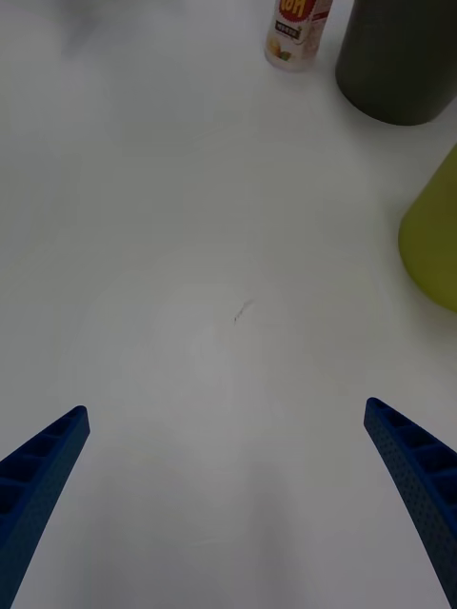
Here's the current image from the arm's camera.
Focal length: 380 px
From where the picture was taken, the spot at pixel (126, 309) is about fourteen inches away.
From where the picture was taken, the spot at pixel (41, 349) is about thirteen inches away.
From where the picture was taken, the spot at pixel (144, 572) is about eleven inches away.
From where the picture was taken, the spot at pixel (265, 507) is about twelve inches away.
From where the picture was taken, the spot at pixel (296, 141) is about eighteen inches away.
From where the picture was taken, the spot at pixel (361, 402) is about thirteen inches away.
The z-distance from the camera to the spot at pixel (376, 45) is sixteen inches.
